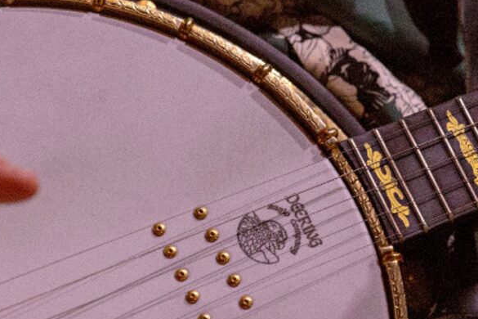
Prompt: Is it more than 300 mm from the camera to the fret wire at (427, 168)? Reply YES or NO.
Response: YES

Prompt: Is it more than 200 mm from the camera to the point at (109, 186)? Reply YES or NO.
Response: YES

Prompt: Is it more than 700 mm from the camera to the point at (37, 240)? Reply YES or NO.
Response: NO

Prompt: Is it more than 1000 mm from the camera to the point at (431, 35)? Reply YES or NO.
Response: NO

